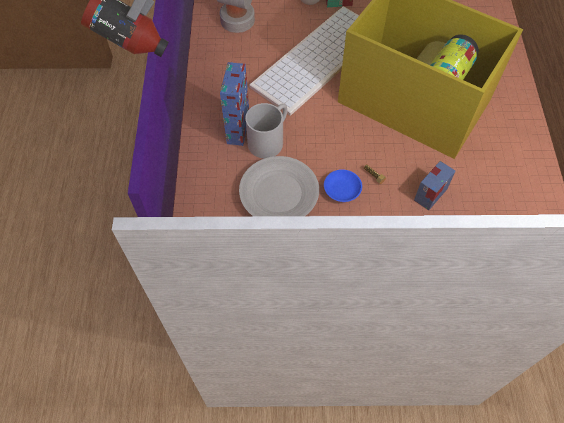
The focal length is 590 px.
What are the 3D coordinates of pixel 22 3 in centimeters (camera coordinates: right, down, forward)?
(-99.9, -80.1, 227.3)

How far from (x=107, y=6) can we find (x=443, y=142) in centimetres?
73.8

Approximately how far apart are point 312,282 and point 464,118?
486 millimetres

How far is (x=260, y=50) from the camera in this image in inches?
57.96

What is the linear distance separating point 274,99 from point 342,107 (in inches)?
6.28

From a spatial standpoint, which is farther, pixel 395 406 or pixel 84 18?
pixel 395 406

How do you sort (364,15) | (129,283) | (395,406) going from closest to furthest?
1. (364,15)
2. (395,406)
3. (129,283)

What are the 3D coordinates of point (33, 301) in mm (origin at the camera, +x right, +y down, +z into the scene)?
(-864, 312, 2049)

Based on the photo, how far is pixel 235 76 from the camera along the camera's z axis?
120.0 cm

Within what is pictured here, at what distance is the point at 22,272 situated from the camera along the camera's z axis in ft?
6.900

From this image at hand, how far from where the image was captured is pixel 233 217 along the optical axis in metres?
0.839

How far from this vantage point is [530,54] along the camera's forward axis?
5.872 ft

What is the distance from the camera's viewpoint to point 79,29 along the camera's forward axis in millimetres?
2385

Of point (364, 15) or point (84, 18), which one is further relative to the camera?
point (364, 15)

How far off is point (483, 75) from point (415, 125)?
20.6 centimetres

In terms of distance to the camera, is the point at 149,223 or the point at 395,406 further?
the point at 395,406

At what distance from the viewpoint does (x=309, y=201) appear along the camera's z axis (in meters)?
1.238

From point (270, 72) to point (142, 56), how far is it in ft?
4.567

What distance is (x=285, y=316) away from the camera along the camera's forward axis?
3.750 feet

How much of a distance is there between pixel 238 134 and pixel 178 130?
27.2cm

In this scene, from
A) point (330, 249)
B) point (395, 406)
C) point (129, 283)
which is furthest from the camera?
point (129, 283)

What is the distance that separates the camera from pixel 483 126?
135.3 centimetres

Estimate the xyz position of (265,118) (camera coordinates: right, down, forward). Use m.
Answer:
(-0.037, -0.207, 1.306)
